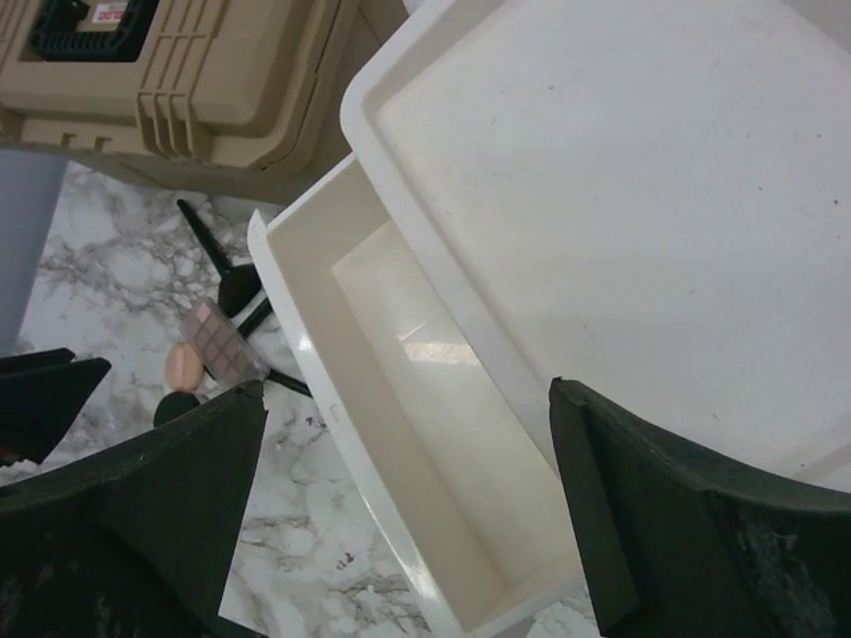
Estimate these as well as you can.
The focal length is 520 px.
Operator: The gripper must shift which way to line up with the big tan latched case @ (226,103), left or right? Reply in plain English.
Robot: Left!
Operator: How far to go forward till I'm level with the big tan latched case? [mm] Reply in plain English.
Robot: Looks like 265 mm.
